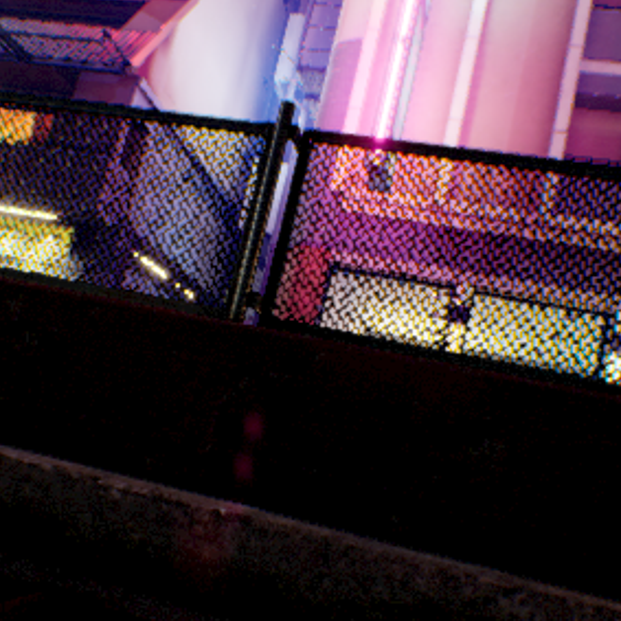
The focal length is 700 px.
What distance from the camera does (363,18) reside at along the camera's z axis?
15.3m

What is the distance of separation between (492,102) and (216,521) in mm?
13374

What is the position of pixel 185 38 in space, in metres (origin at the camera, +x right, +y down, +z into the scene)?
(-2.98, -6.32, 16.85)

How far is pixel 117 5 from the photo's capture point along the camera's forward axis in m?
18.0

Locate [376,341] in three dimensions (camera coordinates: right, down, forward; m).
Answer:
(0.34, 0.18, 3.68)

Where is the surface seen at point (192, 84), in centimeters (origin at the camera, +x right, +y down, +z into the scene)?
(-296, -550, 1763)

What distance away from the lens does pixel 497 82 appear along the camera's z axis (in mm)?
14484

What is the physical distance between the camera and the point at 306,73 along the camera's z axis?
16.9 meters

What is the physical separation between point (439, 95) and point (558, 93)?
2245 millimetres

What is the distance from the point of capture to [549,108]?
46.5ft

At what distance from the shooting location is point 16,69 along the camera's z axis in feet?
52.1

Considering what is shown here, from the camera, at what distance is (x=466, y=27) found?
1486cm

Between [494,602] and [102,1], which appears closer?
[494,602]

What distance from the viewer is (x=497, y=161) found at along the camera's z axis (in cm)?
380

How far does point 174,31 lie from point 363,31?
4345 millimetres

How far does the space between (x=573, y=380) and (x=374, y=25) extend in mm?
12927

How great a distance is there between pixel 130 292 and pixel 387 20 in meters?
12.9

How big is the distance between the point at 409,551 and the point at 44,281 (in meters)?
2.65

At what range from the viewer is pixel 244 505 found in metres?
2.90
